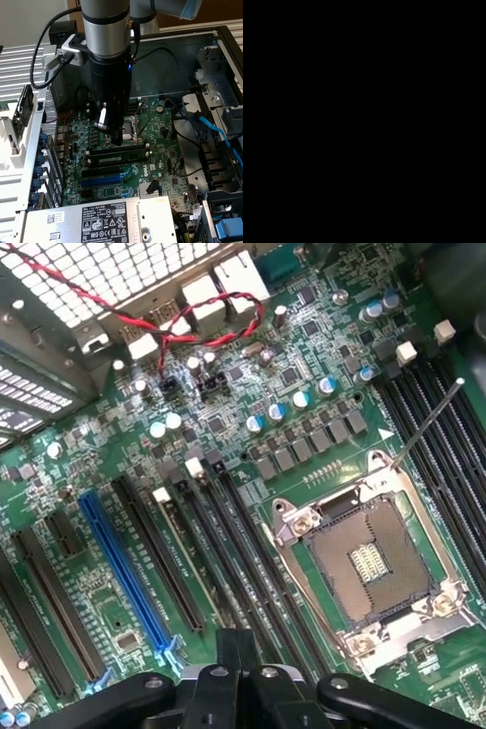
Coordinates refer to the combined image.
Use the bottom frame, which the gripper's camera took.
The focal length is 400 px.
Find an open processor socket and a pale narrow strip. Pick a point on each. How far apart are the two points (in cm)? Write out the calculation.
Open processor socket: pixel (368, 567), depth: about 21.2 cm
Pale narrow strip: pixel (183, 552), depth: about 21.2 cm
Difference in the image plane: about 9.9 cm
Depth difference = 21.2 - 21.2 = 0.0 cm
Total distance = sqrt(difference in the image plane^2 + depth difference^2) = sqrt(9.9^2 + 0.0^2) = 9.9 cm
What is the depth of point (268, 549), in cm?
21.4
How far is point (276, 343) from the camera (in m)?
0.21
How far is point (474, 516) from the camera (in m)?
0.21
